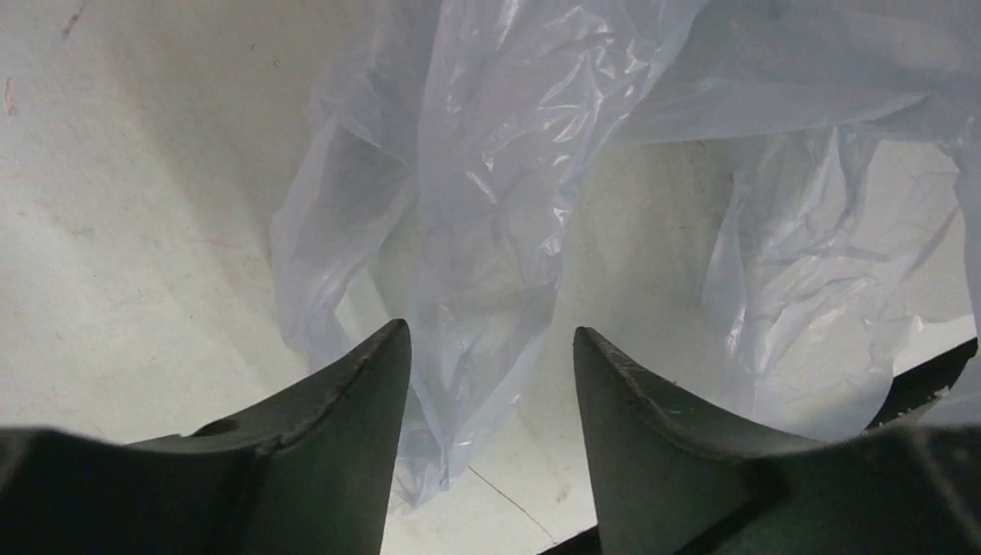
The horizontal offset in the image from the tool tip to the trash bag seen at (478, 95) is 0.002 m to the left.
Along the gripper's pointing direction, the trash bag seen at (478, 95) lies ahead of the fingertips by 0.037 m.
